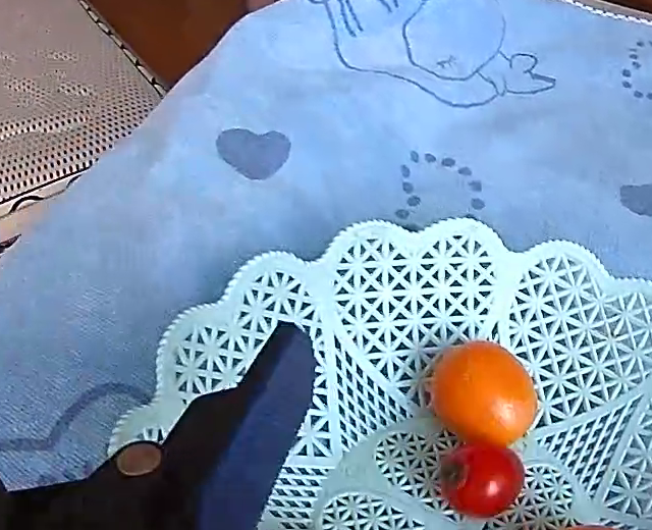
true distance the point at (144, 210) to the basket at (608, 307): 7.6 in
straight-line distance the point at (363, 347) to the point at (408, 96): 6.8 in
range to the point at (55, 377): 8.0 in
